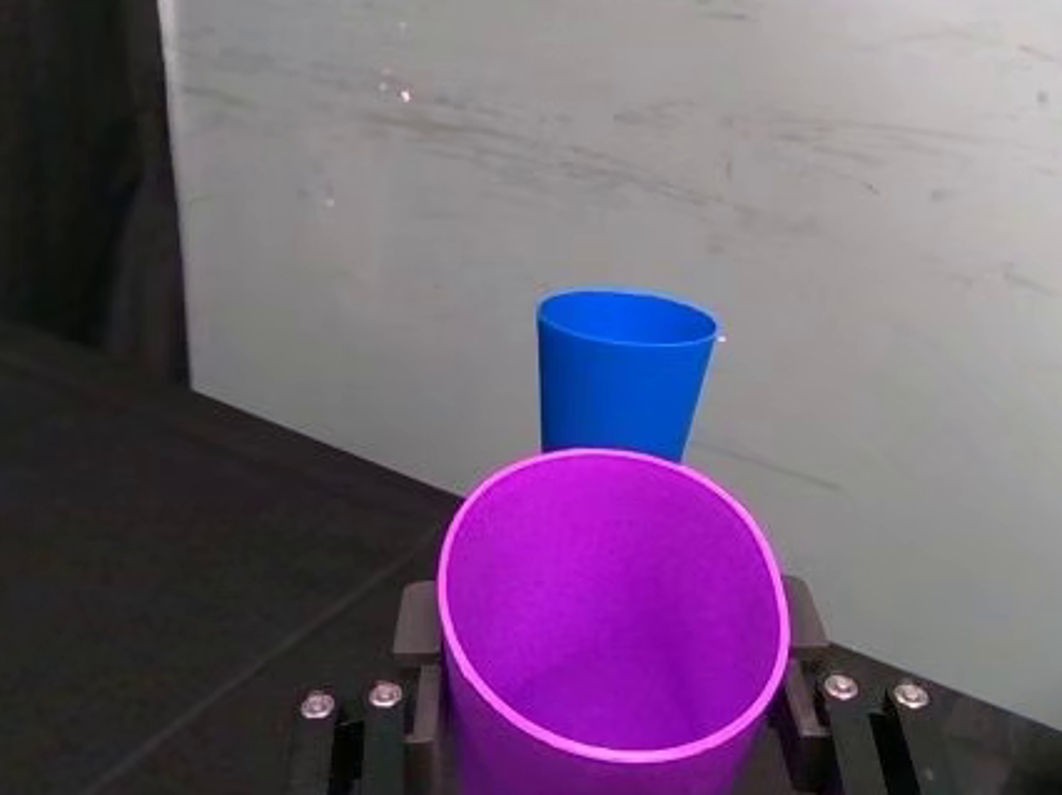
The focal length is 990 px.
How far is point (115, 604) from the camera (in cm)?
44.1
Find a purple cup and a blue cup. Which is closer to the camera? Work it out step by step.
Purple cup: pixel (614, 611), depth ≈ 17.5 cm
Blue cup: pixel (624, 357), depth ≈ 31.6 cm
Depths: 17.5 < 31.6
Closer: purple cup
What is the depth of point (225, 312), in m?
1.063
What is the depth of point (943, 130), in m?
0.634
